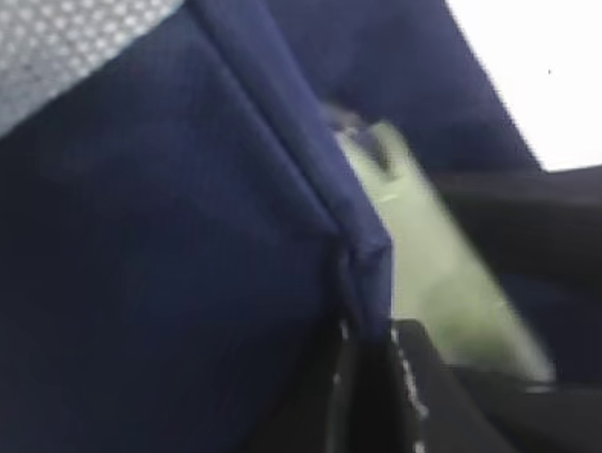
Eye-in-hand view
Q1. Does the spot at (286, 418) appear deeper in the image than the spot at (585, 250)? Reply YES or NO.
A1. NO

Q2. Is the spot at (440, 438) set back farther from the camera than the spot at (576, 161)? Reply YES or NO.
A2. NO

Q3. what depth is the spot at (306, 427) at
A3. Approximately 86 mm

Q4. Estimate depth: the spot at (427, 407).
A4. Approximately 89 mm

